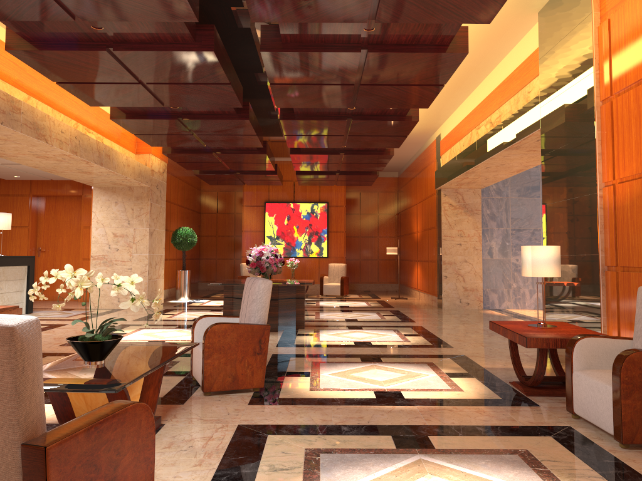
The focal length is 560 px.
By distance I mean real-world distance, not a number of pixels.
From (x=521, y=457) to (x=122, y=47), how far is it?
5.18m

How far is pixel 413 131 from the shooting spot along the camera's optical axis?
43.6 feet

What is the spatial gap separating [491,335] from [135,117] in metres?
6.38

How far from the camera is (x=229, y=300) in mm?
9002

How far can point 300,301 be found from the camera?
9002mm

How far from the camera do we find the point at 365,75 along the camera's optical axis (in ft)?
21.3

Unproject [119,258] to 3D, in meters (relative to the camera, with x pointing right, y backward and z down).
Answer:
(-4.55, -12.54, 0.90)

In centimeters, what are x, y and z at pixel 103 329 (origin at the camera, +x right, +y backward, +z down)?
(-140, -357, 71)

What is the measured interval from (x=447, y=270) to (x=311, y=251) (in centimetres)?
562

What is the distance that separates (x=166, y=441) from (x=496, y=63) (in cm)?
740

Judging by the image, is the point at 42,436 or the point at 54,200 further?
the point at 54,200

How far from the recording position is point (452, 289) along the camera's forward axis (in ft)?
41.1

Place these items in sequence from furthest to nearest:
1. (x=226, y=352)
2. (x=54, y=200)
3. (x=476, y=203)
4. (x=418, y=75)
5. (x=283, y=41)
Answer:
1. (x=54, y=200)
2. (x=476, y=203)
3. (x=418, y=75)
4. (x=283, y=41)
5. (x=226, y=352)

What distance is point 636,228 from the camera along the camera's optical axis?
4794mm

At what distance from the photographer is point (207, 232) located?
63.9 feet

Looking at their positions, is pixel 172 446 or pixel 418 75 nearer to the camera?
pixel 172 446

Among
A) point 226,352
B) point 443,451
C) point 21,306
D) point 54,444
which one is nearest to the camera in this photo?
point 54,444

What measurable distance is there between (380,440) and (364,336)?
462 centimetres

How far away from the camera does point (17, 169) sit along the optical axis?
1149 centimetres

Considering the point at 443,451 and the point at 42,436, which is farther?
the point at 443,451

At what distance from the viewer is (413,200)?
16.2 m

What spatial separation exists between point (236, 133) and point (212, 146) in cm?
132

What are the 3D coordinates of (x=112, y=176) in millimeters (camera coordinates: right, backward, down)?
(-4134, -11017, -834)
